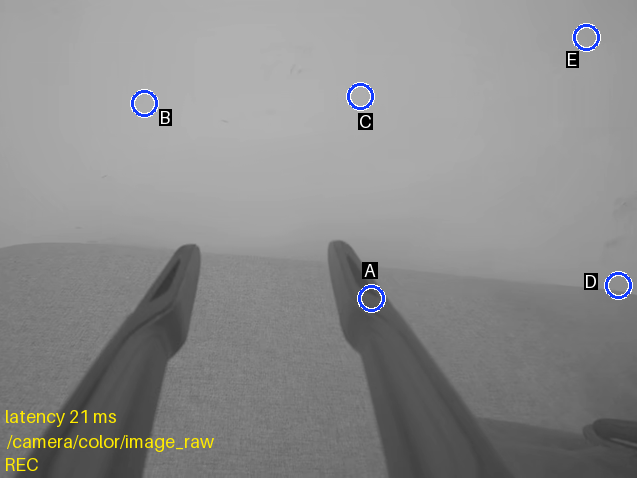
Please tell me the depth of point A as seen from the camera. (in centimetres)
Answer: Approximately 8.3 centimeters.
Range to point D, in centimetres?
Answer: The camera is 83.1 centimeters from point D.
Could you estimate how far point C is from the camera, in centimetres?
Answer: About 54.0 centimeters from the camera.
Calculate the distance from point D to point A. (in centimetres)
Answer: About 102.7 centimeters, straight-line.
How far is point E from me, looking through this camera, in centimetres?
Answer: I'd estimate 55.2 centimeters.
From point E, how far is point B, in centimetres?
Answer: Looks like 73.5 centimeters.
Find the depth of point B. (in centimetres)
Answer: Estimated at 49.6 centimeters.
